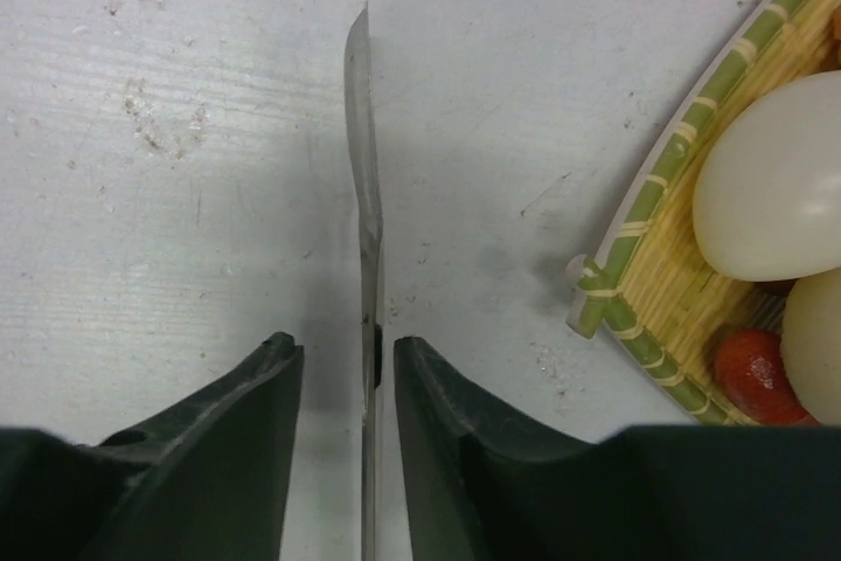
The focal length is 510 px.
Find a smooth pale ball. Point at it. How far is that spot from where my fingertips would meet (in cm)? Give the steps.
Where the fingertips would meet: pixel (345, 342), depth ≈ 14.9 cm
Smooth pale ball: pixel (773, 193), depth ≈ 12.9 cm
Ahead = object depth − fingertip depth = 12.9 − 14.9 = -2.0 cm
Right of the fingertips ≈ 11.0 cm
Down from the fingertips ≈ -4.0 cm
Total distance = √(ahead² + right² + down²) = √((-2.0)² + 11.0² + (-4.0)²) = 11.9 cm
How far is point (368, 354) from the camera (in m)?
0.170
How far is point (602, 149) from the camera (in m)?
0.164
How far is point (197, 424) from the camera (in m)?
0.079
